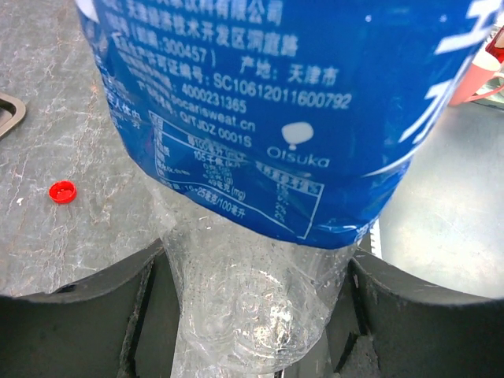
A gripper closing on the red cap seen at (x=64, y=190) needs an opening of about 33mm.
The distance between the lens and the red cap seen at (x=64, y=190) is 400mm.
